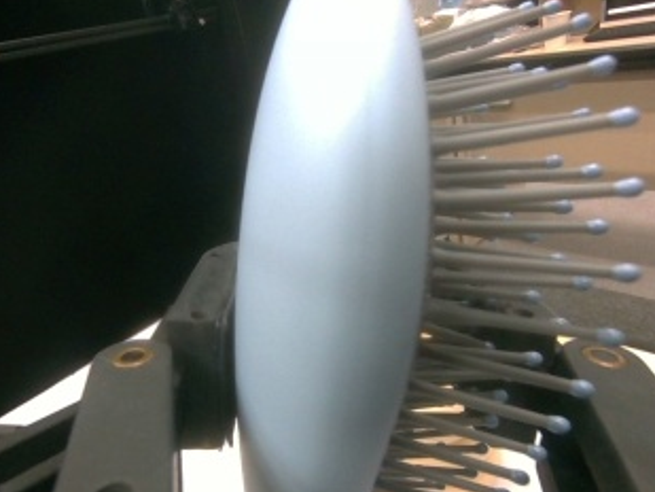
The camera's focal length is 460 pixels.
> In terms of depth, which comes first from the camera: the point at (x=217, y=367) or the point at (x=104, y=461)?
the point at (x=104, y=461)
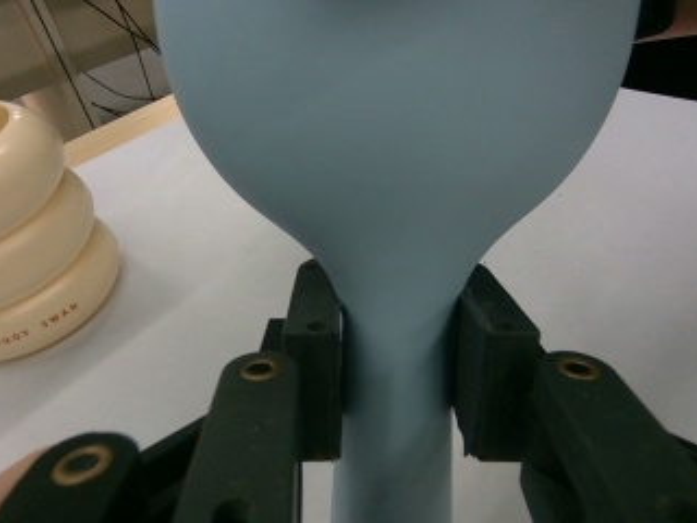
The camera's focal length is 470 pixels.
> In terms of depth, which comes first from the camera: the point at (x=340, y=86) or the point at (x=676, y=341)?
the point at (x=340, y=86)
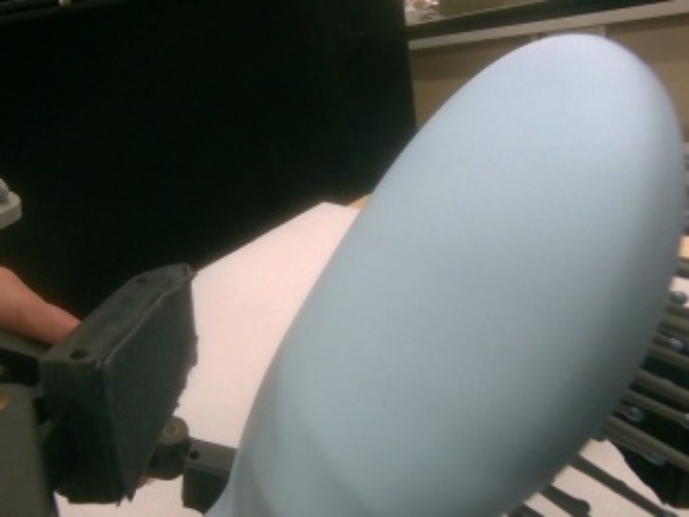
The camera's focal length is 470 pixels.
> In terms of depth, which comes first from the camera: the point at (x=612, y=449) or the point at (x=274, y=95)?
the point at (x=612, y=449)
